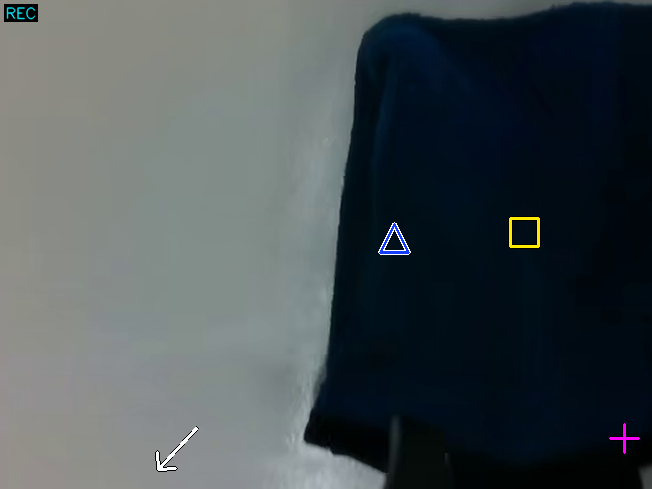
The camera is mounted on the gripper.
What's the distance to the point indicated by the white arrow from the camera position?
9.2 inches
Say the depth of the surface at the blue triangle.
7.9 inches
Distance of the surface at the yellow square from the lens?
7.9 inches
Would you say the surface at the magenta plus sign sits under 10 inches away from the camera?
Yes
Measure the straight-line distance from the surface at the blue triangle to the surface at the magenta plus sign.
3.2 inches
